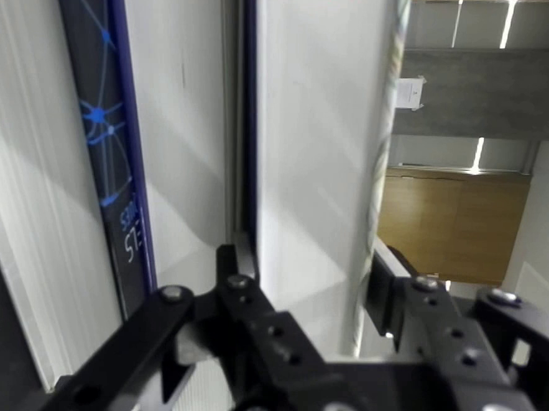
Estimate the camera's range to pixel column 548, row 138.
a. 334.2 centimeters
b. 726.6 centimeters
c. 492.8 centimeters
a.
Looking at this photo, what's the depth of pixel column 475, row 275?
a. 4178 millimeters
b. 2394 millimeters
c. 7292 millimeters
a.
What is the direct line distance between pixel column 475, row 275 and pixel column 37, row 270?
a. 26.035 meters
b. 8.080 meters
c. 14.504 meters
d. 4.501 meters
d.
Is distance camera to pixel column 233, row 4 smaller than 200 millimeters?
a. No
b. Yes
b.
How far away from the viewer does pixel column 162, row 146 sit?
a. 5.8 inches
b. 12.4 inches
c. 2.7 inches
a.
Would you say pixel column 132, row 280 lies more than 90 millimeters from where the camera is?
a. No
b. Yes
b.
